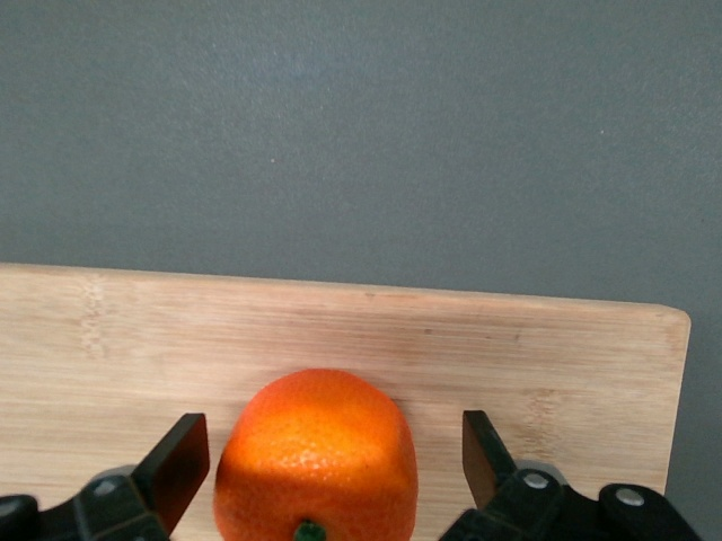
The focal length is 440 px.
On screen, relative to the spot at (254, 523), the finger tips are higher.
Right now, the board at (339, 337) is 4 cm from the gripper tips.
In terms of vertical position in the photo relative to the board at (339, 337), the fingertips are further down.
